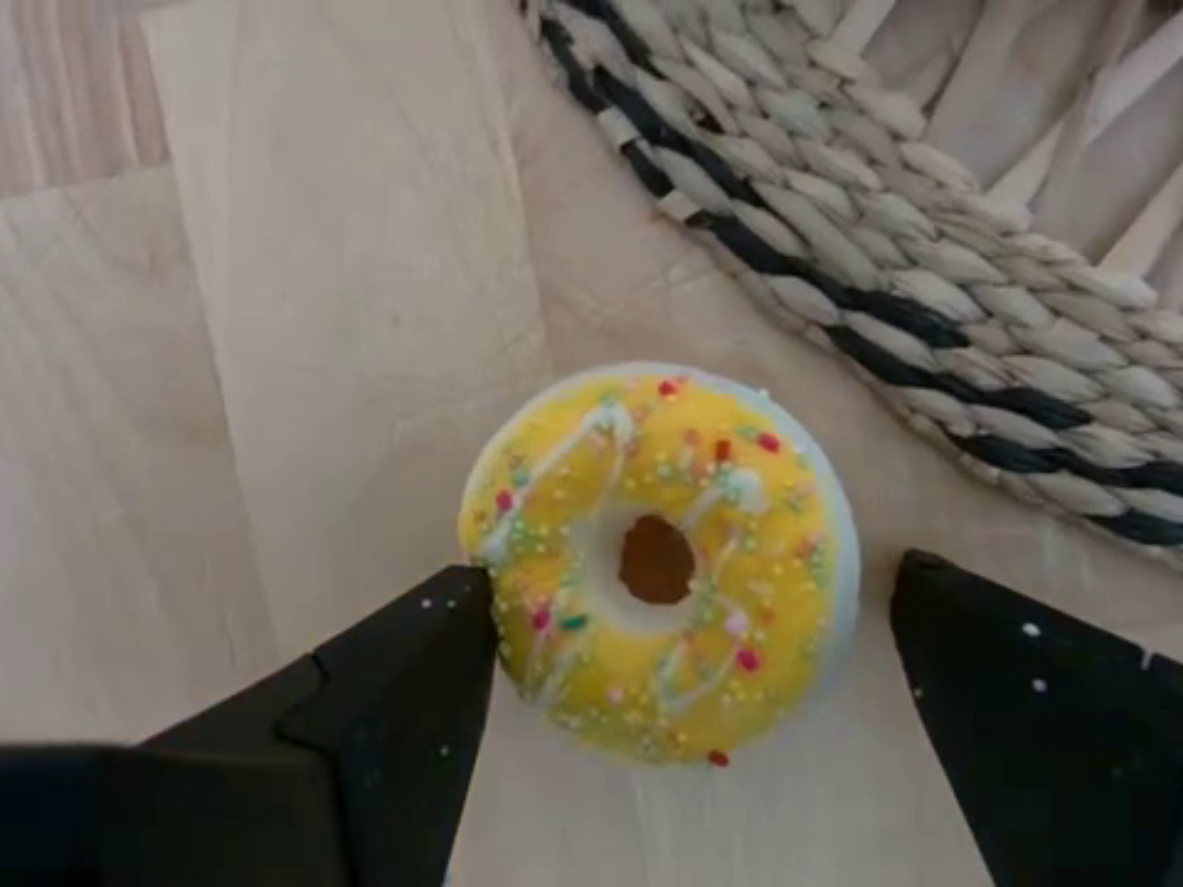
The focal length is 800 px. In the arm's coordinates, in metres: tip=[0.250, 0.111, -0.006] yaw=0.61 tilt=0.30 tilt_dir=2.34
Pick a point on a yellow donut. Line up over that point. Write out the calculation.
Yellow donut: at (656, 565)
Going straight down, the gripper lands at: (700, 584)
Gap right in the image ≈ -0.006 m
Gap up in the image ≈ 0.005 m
Image right, in the arm's axes = (cos(yaw), sin(yaw)) = (cos(0.61), sin(0.61)) = (0.820, 0.573)
Image up, in the arm's axes = (-sin(yaw), cos(yaw)) = (-0.573, 0.820)
Move = gap right · image right + gap up · image up = -0.006 · (0.820, 0.573) + 0.005 · (-0.573, 0.820) = (-0.008, 0.001) m
Goal = tip + move = (0.250, 0.111) + (-0.008, 0.001) = (0.242, 0.112) m
Length of the move = √((-0.008)² + 0.001²) = 0.008 m
Lined up already (within 0.02 m)? 0.008 < 0.02, so yes
